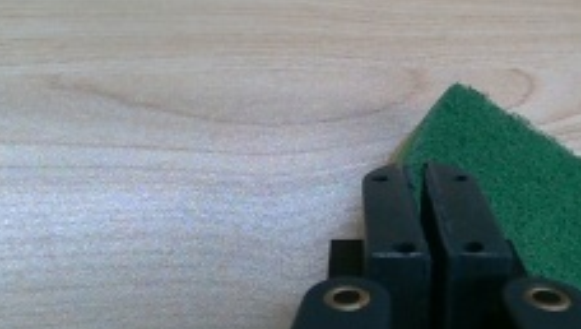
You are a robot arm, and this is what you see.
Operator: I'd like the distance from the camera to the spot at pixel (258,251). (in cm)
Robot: 12.8 centimetres
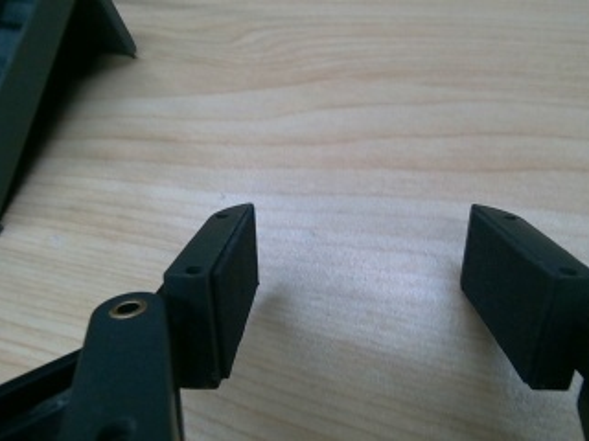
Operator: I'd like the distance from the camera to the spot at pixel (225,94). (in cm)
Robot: 15.7 centimetres
